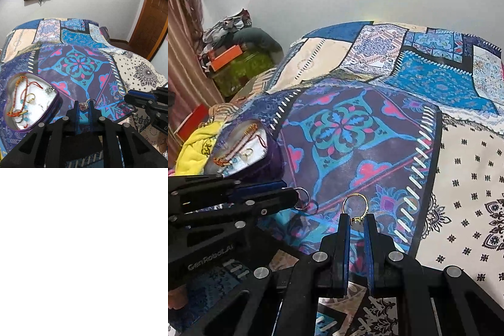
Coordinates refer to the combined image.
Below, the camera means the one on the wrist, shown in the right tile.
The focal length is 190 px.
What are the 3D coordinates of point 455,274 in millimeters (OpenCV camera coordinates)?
(48, 44, 56)

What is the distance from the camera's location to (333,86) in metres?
0.267

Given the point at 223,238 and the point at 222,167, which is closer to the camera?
the point at 223,238

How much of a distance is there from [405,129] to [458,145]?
58 millimetres

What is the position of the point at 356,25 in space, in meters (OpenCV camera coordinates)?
(0.062, -0.545, 0.564)

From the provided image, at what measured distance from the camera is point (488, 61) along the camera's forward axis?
0.366 m

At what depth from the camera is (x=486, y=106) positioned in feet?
0.944

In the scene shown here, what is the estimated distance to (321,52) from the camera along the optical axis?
0.537m

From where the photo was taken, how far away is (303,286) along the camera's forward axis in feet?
0.197

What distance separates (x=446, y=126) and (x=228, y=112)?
3.183 ft

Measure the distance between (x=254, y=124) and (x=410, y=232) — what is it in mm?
228

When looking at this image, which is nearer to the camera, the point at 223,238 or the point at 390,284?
the point at 390,284

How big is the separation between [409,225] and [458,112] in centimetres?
18.8

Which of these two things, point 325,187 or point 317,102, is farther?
point 317,102

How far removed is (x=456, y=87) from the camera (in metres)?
0.367

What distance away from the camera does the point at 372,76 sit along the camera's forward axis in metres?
0.349

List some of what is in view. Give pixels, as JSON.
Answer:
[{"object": "gold ring", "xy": [355, 204]}]

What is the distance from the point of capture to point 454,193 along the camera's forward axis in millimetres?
143
